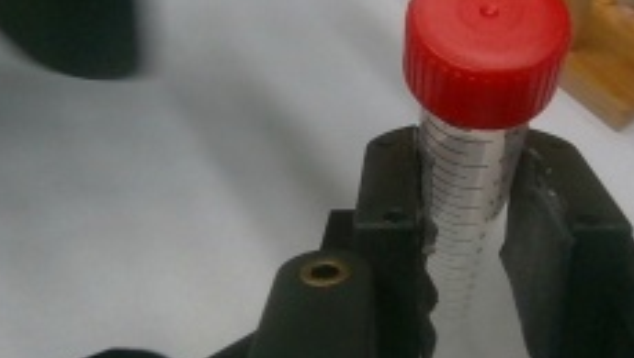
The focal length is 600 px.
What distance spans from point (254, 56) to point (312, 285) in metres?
0.254

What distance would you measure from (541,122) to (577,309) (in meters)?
0.209

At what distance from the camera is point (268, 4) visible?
333mm

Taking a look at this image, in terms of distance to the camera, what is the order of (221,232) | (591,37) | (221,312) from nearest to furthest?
1. (221,312)
2. (221,232)
3. (591,37)

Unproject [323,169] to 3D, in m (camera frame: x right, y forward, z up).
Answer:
(0.004, 0.263, 0.004)

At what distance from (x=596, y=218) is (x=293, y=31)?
26.5 centimetres

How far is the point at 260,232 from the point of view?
9.77 inches

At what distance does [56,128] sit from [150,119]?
42 mm

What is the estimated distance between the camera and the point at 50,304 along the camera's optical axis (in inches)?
9.45

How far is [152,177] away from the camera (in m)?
0.271

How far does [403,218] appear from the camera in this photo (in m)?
0.075

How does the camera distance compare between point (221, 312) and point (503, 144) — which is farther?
point (221, 312)

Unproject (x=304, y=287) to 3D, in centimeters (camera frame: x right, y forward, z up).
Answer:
(-0.1, 6.8, -1.2)

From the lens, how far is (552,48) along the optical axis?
0.056 metres

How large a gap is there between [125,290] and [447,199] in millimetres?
182

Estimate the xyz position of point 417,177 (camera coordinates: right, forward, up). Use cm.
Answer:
(1.5, 8.5, 0.0)

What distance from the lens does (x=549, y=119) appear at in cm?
26.5

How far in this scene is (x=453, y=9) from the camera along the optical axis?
0.060 metres

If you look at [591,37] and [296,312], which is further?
[591,37]

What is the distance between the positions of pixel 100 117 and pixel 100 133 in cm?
1.0

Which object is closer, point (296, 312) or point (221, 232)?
point (296, 312)

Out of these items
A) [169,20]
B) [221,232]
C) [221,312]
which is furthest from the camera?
[169,20]

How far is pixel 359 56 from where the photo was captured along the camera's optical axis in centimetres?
30.2
